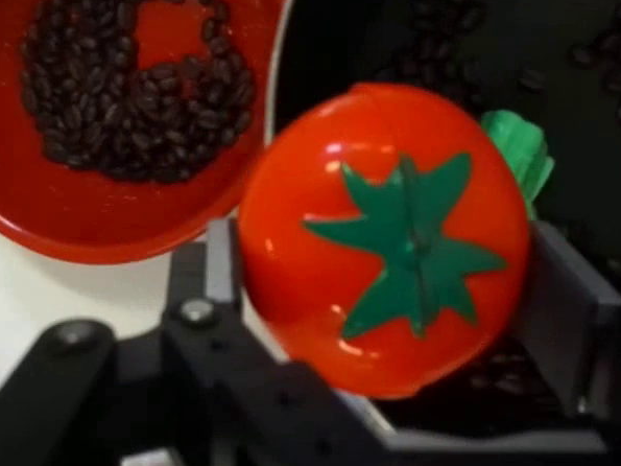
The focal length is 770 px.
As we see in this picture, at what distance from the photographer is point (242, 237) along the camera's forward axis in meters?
0.152

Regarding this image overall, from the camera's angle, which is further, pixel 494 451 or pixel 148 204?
pixel 148 204

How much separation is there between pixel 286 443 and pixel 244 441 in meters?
0.011

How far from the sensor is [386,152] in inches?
5.63

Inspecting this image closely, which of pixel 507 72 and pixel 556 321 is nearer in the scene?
pixel 556 321

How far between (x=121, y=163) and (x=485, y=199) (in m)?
0.225

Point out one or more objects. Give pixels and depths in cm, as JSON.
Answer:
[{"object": "tomato", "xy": [387, 241], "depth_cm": 14.3}]

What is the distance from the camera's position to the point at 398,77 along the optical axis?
1.045 feet

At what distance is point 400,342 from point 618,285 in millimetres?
197

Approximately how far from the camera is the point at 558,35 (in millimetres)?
313

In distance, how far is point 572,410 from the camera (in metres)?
0.147

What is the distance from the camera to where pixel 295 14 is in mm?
225

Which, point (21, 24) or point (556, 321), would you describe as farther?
point (21, 24)

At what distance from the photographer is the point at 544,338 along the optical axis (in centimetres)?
15.4

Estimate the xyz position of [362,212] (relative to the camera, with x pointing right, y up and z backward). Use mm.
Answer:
(9, 4, -142)

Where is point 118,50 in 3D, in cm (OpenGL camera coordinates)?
(-8.6, 8.2, -33.3)

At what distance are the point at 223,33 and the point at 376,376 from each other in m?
0.216

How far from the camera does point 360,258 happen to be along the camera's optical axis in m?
0.143
